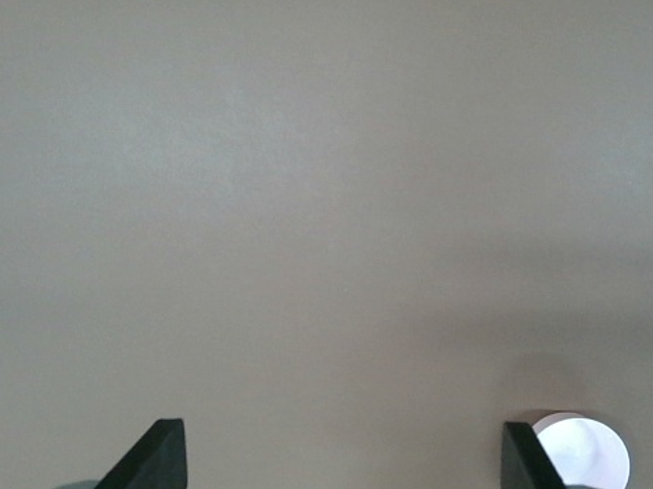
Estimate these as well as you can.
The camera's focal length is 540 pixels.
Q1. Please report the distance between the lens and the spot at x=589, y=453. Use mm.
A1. Roughly 584 mm

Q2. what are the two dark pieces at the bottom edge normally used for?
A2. gripping and picking things up

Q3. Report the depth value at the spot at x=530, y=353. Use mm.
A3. Roughly 600 mm

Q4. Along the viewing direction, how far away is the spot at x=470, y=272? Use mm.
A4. Roughly 599 mm

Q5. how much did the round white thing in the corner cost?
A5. i can't tell its price from a photo.

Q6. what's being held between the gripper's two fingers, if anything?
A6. nothing, the space between the fingers is empty.

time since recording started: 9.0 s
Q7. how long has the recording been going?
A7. 9.0 s

